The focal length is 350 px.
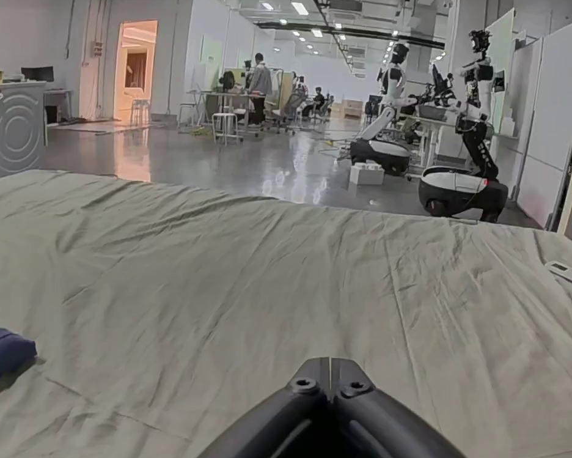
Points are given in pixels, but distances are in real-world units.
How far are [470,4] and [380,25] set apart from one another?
231.8 cm

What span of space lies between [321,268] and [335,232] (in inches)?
7.13

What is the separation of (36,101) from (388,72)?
3491mm

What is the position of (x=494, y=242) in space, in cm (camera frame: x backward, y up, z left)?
(-77.7, -3.9, -52.9)

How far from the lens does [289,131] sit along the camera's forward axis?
651.0 cm

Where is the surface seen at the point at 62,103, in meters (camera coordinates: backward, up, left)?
(-6.038, 2.516, 4.758)

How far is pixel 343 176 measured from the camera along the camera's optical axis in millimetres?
3807

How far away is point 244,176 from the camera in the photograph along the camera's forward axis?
3.594m

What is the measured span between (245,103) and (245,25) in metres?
2.264

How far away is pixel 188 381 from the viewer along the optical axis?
348 mm

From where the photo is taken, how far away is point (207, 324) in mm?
444

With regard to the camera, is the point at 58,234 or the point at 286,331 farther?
the point at 58,234

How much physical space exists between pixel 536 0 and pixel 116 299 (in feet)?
24.761

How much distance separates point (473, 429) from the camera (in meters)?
0.287

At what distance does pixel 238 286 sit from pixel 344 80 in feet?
22.399

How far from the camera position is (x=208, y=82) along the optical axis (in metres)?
6.935

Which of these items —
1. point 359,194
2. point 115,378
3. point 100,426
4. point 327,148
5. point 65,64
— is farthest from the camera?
point 65,64

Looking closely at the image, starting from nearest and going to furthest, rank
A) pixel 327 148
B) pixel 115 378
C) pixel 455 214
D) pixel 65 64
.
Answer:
pixel 115 378
pixel 455 214
pixel 327 148
pixel 65 64

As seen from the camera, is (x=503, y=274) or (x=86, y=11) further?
(x=86, y=11)

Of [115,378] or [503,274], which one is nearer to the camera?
[115,378]

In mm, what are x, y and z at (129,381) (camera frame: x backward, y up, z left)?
(-334, -164, 173)

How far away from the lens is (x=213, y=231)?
2.433 feet

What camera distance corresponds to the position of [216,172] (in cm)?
372.3
